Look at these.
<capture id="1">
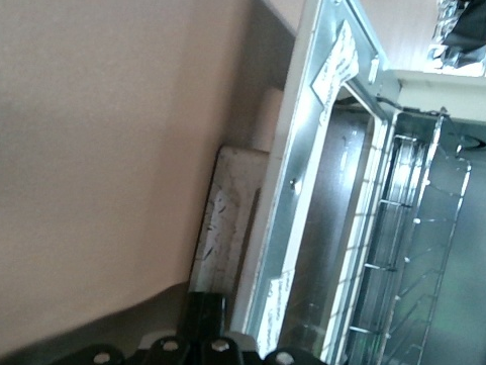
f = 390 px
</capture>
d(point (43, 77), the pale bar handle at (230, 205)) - 9.1 cm
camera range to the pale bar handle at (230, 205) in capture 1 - 16.6 cm
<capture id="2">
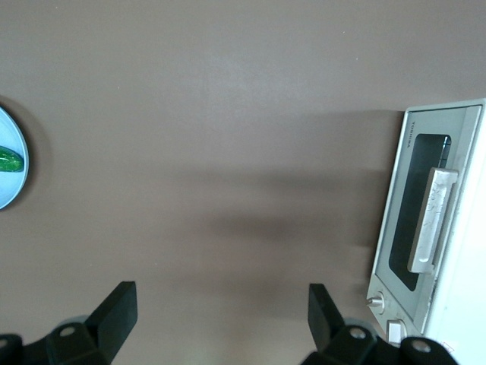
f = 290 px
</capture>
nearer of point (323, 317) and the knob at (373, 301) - point (323, 317)
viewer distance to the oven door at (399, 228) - 46.6 cm
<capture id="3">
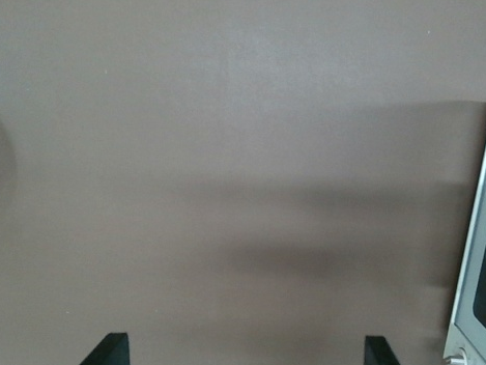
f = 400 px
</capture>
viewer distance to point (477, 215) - 48.1 cm
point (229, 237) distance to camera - 56.0 cm
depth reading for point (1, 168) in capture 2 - 52.1 cm
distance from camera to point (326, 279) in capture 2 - 57.6 cm
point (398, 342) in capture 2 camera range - 41.4 cm
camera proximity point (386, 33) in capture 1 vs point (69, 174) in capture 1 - point (69, 174) in capture 1
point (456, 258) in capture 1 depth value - 42.0 cm
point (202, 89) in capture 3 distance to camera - 53.4 cm
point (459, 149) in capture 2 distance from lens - 34.2 cm
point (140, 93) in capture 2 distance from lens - 51.9 cm
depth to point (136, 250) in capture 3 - 57.9 cm
